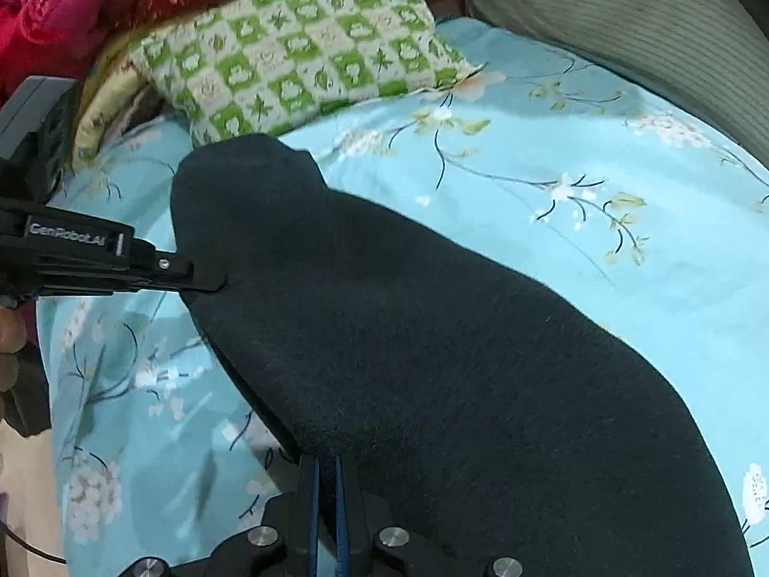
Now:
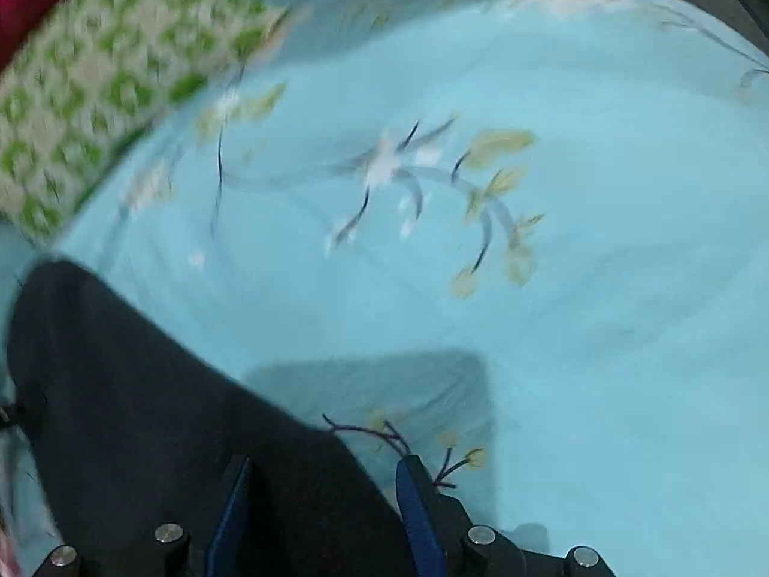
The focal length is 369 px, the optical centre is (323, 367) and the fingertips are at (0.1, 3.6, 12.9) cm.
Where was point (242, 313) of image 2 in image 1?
[473, 239]
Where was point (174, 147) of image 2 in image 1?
[389, 124]
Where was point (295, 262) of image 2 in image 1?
[511, 222]
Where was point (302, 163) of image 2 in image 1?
[509, 174]
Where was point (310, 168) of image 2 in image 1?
[515, 178]
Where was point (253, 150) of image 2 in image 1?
[468, 151]
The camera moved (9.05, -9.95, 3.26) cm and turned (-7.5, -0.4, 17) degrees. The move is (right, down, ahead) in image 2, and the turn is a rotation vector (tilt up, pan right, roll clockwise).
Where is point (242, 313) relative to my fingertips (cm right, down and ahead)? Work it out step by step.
Match in image 1: (473, 239)
Lens distortion: too large to triangulate
Estimated depth ≈ 14.4 cm
Right of the camera ≈ -3.3 cm
Down from the camera ≈ -2.2 cm
Offset = (right, down, depth) - fingertips = (-3.3, -2.2, 14.4) - (0.1, 3.6, 12.9) = (-3.4, -5.8, 1.5) cm
Between the fingers? no
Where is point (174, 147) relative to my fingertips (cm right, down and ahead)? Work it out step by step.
Match in image 1: (389, 124)
Lens distortion: too large to triangulate
Estimated depth ≈ 19.5 cm
Right of the camera ≈ -9.7 cm
Down from the camera ≈ -14.4 cm
Offset = (right, down, depth) - fingertips = (-9.7, -14.4, 19.5) - (0.1, 3.6, 12.9) = (-9.8, -18.0, 6.6) cm
Between the fingers? no
